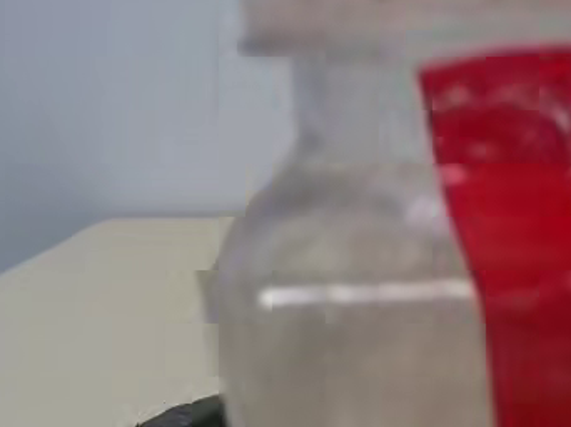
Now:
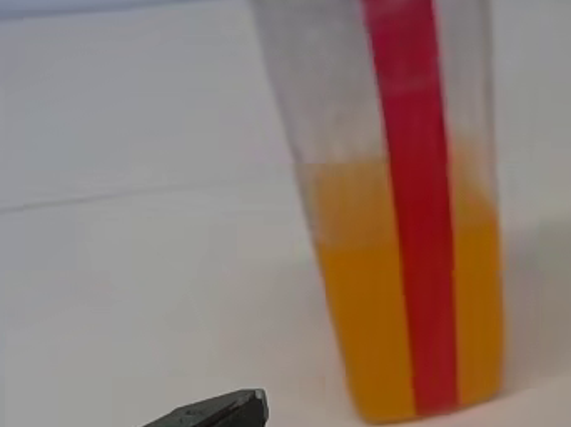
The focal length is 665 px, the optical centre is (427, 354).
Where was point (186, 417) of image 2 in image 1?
on the gripper
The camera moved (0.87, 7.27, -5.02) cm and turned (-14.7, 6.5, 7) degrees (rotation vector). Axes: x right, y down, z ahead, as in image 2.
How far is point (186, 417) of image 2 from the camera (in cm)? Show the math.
In image 1: it moves with the camera, so can't triangulate
Depth ≈ 8.4 cm
